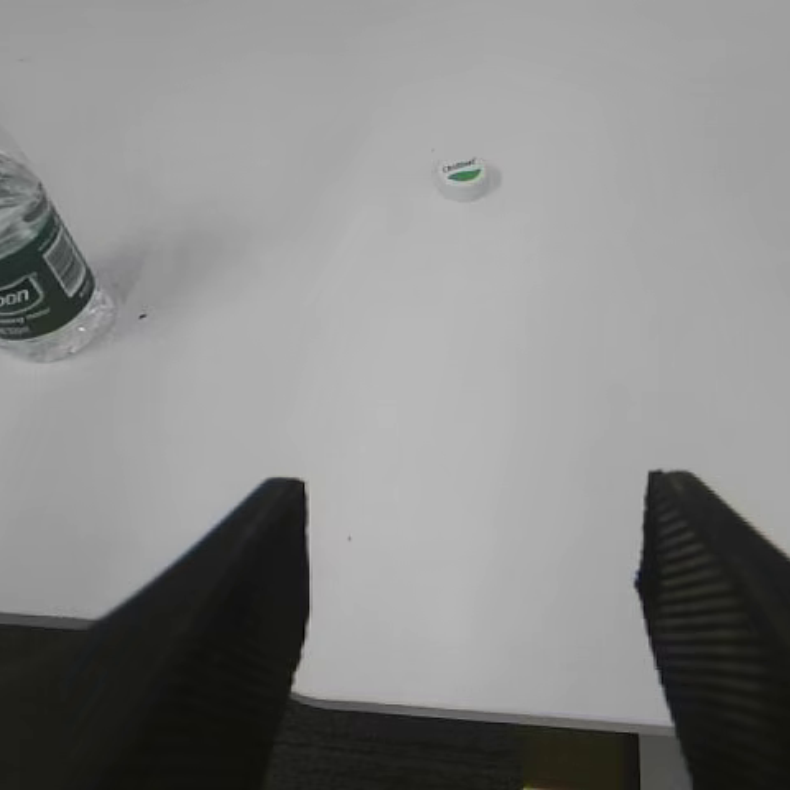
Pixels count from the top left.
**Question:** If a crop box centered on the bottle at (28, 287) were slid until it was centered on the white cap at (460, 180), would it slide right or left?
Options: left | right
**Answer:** right

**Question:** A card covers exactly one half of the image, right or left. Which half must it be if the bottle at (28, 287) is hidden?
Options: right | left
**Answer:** left

